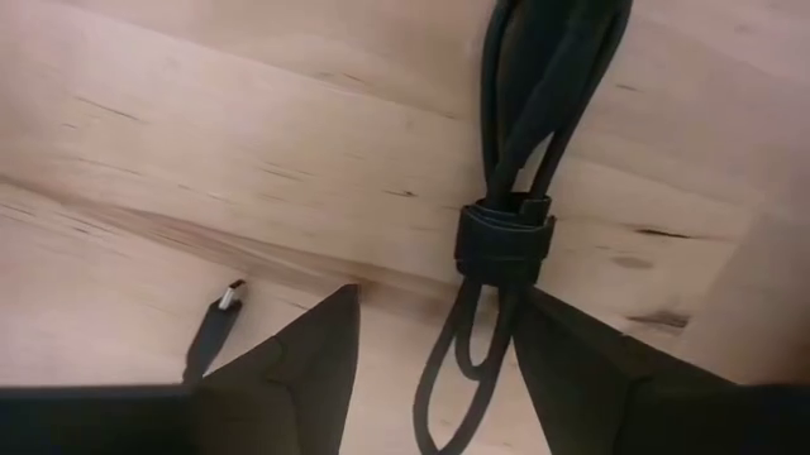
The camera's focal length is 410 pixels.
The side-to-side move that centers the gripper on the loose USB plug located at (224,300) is 2.3 inches to the left.
